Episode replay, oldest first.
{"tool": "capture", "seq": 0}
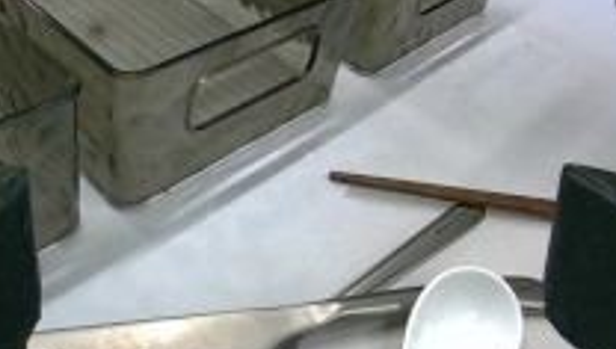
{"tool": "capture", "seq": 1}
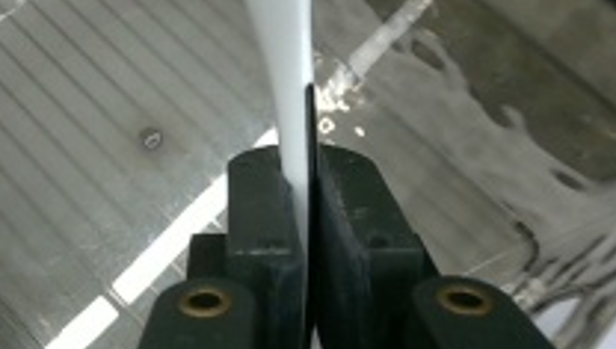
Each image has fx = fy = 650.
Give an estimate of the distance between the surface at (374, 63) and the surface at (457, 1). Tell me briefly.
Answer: 60 millimetres or so.
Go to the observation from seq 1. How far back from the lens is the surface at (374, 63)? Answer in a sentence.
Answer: It's about 247 millimetres away.
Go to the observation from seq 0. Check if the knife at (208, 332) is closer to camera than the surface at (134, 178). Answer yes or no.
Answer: Yes
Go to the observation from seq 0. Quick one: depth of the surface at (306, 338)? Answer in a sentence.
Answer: The depth is 258 millimetres.
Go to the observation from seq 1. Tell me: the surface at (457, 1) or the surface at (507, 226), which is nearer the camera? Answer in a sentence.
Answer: The surface at (457, 1) sits closer.
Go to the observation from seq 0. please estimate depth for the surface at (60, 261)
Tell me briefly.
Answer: Somewhere near 258 millimetres.
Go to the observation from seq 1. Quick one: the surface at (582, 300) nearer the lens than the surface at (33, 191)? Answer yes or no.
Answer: Yes
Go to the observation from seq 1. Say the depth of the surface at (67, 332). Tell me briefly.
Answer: Roughly 200 millimetres from the viewpoint.
